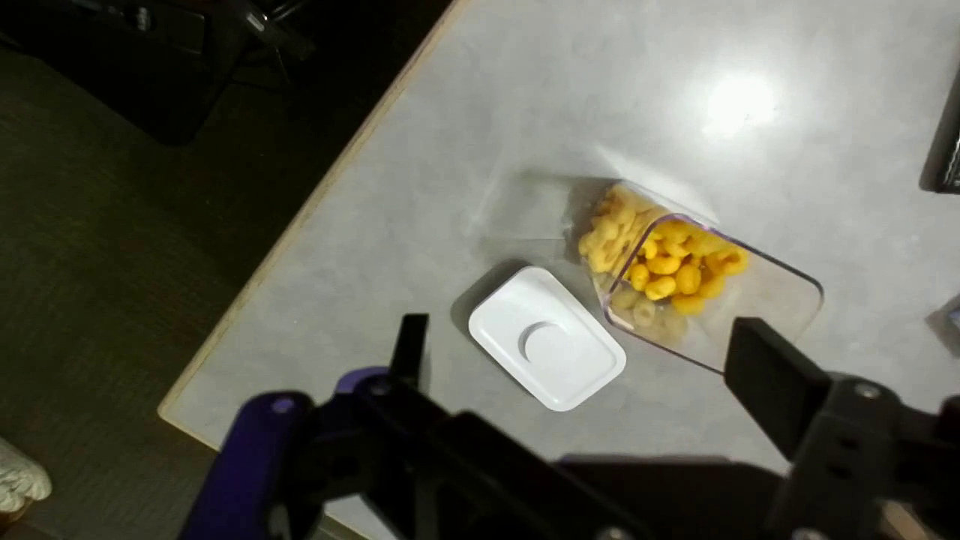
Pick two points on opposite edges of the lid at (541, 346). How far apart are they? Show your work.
True size ≈ 10.5 cm
Endpoints: (512, 375), (582, 307)
Size in the image = √((582 - 512)² + (375 - 307)²) = 98 px
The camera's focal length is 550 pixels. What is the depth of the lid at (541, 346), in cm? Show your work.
Distance = focal length · true size / size in the image = 550 · 10.5 / 98 = 58.9 cm
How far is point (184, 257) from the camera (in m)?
1.375
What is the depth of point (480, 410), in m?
0.641
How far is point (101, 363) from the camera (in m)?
1.485
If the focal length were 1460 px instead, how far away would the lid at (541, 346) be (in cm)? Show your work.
Distance = focal length · true size / size in the image = 1460 · 10.5 / 98 = 156.4 cm
